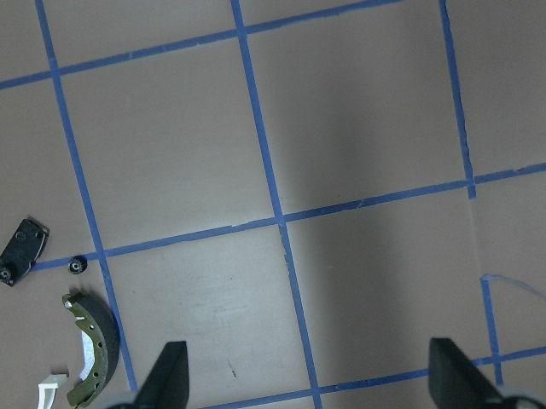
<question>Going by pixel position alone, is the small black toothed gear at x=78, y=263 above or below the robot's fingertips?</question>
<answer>above</answer>
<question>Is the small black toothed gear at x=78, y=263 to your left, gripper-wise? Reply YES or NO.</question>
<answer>YES</answer>
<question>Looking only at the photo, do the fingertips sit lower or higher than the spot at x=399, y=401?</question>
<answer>higher</answer>
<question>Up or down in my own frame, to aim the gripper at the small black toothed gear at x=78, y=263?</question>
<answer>down</answer>
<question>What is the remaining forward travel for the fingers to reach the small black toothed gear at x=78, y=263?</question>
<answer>~0.346m</answer>
